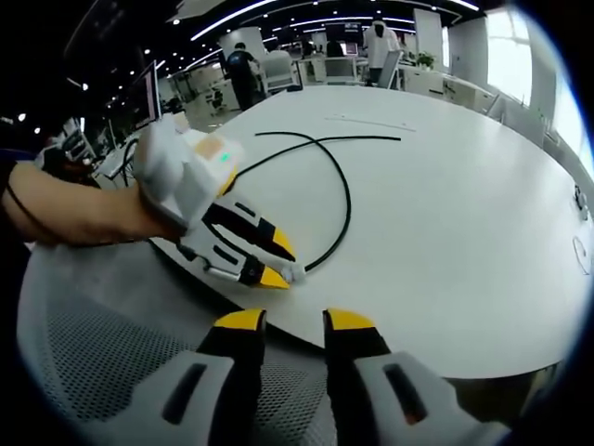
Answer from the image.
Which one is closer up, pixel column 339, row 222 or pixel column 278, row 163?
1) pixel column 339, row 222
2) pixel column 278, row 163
1) pixel column 339, row 222
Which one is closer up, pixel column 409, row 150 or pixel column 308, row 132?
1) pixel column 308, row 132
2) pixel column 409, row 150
2) pixel column 409, row 150
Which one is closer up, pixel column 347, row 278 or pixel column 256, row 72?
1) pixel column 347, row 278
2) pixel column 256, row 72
1) pixel column 347, row 278
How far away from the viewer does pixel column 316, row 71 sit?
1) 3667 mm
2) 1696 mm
1) 3667 mm
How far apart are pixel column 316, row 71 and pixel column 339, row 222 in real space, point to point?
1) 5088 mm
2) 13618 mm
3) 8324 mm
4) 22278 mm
1) 5088 mm
